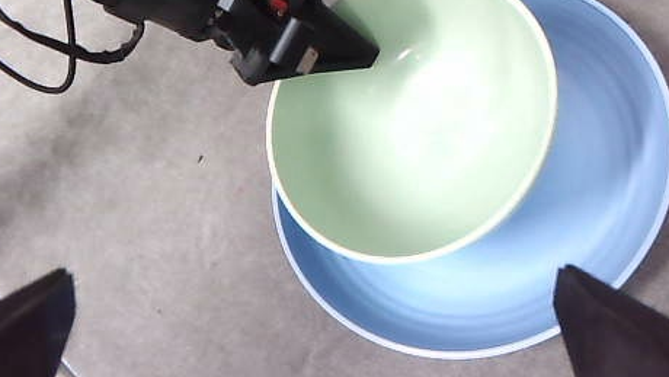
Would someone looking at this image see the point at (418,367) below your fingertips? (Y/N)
Y
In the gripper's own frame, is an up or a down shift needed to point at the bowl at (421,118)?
down
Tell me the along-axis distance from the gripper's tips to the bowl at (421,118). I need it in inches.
around 8.4 inches
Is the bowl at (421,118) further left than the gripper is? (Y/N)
N
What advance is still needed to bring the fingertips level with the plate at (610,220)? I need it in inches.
around 6.1 inches
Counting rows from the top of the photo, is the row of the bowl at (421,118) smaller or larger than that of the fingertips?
smaller
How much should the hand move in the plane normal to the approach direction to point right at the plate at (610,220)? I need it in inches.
5.2 inches to the right / 2.8 inches down
